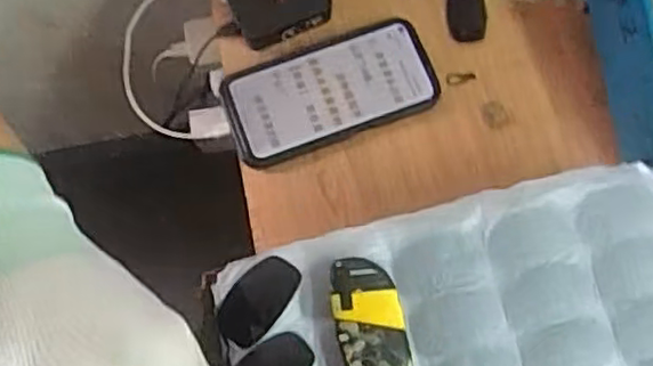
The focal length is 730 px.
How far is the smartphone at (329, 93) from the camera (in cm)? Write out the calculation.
Opposite edges: (231, 128), (428, 56)
Real size across the view: about 16.6 cm
Size in pixels = sqrt((428 - 231)^2 + (128 - 56)^2) = 210 px
Depth = focal length * real size / size in pixels = 730 * 16.6 / 210 = 57.7 cm
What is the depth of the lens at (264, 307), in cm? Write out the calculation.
Opposite edges: (286, 260), (227, 340)
Real size across the view: about 6.0 cm
Size in pixels = sqrt((286 - 227)^2 + (340 - 260)^2) = 99 px
Depth = focal length * real size / size in pixels = 730 * 6.0 / 99 = 44.2 cm
